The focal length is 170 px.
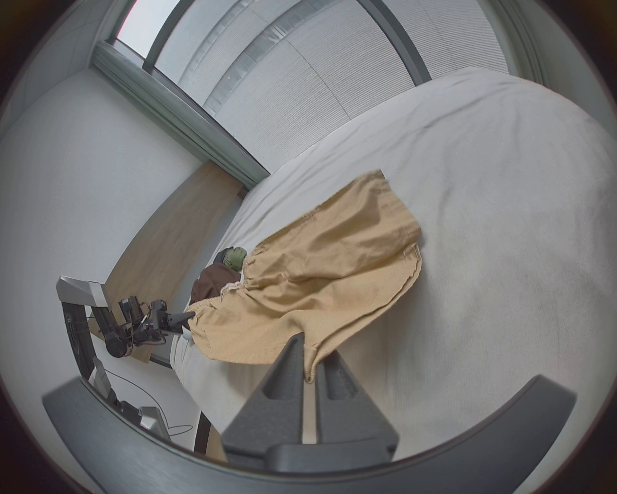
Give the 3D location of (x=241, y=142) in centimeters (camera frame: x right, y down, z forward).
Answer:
(-56.8, -89.2, 122.3)

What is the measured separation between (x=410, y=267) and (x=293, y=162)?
1.060 meters

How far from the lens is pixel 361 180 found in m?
0.355

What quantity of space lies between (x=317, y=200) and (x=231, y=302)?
1.206ft

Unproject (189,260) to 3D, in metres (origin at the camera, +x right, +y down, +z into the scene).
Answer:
(-0.754, 0.083, 0.921)

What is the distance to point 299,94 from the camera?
0.896 m

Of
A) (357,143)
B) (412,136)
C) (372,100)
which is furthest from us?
(372,100)

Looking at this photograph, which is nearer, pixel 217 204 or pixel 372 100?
pixel 372 100

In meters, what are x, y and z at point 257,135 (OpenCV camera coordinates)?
(-0.404, -0.900, 1.166)

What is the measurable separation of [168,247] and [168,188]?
0.481 metres

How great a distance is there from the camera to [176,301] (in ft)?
2.595

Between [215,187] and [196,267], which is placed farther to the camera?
[215,187]

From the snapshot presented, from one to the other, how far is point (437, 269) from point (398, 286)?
7.5 cm

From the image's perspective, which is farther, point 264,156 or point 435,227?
point 264,156

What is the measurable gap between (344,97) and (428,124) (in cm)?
83.1

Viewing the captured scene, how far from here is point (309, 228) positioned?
423mm

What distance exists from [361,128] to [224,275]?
0.880 metres

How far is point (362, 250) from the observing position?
251 millimetres

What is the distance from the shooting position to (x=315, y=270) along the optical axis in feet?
0.880

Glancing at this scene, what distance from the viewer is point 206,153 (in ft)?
3.812

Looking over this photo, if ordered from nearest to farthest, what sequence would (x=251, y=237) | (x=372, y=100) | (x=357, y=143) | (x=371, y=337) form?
(x=371, y=337), (x=357, y=143), (x=251, y=237), (x=372, y=100)

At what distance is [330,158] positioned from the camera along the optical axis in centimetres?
65.1

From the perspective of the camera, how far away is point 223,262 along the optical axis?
651 mm
